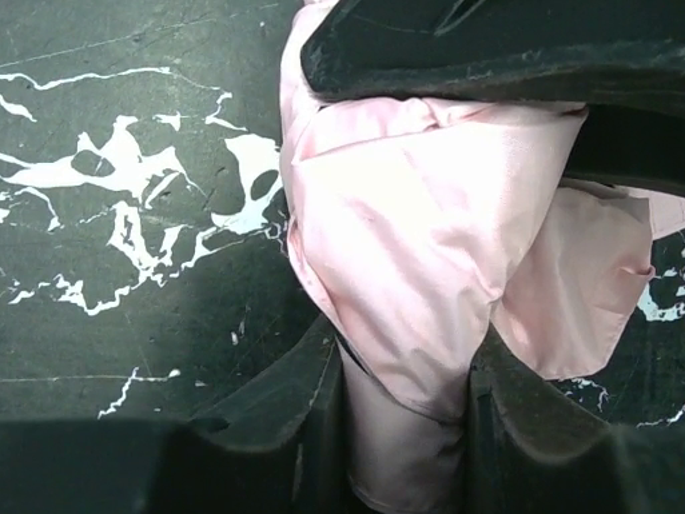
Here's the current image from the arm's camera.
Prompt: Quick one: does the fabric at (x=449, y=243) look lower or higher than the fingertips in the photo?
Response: higher

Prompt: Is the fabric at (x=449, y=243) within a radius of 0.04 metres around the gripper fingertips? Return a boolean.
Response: false

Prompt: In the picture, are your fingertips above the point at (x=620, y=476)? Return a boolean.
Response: true

